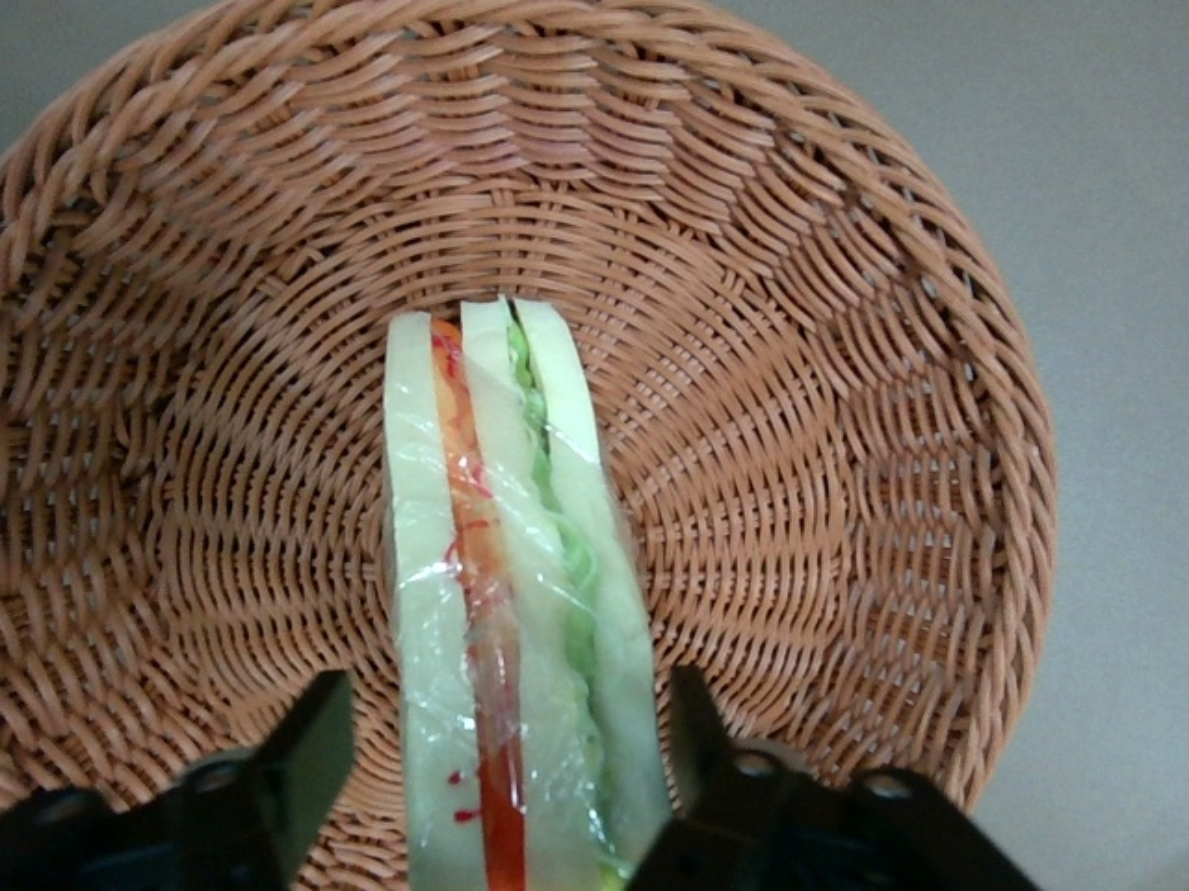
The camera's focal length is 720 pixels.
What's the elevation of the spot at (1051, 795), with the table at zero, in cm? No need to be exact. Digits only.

0

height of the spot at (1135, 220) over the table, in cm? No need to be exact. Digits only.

0

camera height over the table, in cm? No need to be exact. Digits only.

23

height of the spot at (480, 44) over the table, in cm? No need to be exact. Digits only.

4

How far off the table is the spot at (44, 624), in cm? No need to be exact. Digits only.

4

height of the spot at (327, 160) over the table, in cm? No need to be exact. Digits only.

3

